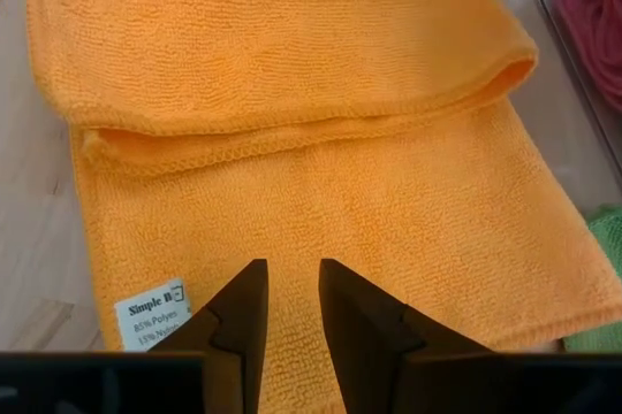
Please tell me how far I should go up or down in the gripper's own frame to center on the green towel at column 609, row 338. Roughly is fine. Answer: Down 4 centimeters.
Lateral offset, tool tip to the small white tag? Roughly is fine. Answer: Left 4 centimeters.
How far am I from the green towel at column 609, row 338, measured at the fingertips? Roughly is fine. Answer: Approximately 14 centimeters.
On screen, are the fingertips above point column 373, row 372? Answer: Yes.
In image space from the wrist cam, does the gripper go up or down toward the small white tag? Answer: Down.
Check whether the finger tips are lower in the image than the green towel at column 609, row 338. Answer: No.
